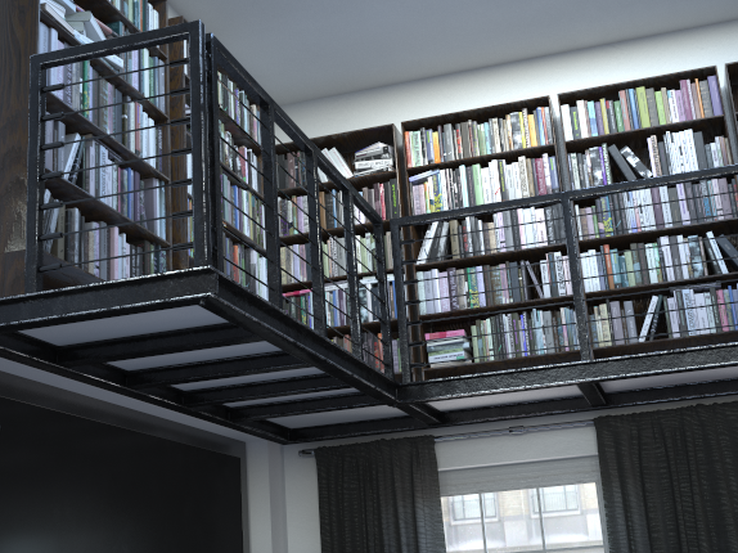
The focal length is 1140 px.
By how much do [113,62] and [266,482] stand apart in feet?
8.93

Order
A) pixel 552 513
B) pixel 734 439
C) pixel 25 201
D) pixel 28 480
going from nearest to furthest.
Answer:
pixel 25 201, pixel 28 480, pixel 734 439, pixel 552 513

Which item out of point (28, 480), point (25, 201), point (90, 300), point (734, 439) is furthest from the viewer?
point (734, 439)

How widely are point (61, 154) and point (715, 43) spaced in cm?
399

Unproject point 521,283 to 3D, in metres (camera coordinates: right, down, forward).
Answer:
(0.82, 0.04, 6.11)

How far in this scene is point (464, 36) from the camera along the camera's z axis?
20.9 feet

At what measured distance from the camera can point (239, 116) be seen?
581 cm

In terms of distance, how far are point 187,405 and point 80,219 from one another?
4.44ft

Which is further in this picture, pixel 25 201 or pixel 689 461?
pixel 689 461

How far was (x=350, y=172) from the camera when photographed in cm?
655

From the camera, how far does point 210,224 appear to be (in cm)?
347

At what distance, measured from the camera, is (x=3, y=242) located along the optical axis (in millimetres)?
3708

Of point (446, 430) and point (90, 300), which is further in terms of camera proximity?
point (446, 430)

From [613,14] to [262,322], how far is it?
3.42 m

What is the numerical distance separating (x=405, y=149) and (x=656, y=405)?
6.46ft

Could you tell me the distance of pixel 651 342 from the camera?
583cm

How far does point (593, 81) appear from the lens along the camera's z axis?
6555 millimetres

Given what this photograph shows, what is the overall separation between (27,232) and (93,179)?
0.62 metres

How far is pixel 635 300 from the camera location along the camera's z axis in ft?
20.3

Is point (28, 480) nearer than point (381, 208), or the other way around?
point (28, 480)

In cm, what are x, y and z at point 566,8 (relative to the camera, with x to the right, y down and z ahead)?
(107, -146, 613)

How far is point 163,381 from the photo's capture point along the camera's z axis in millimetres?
4603

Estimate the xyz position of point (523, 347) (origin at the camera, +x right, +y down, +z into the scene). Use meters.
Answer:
(0.82, 0.38, 6.04)
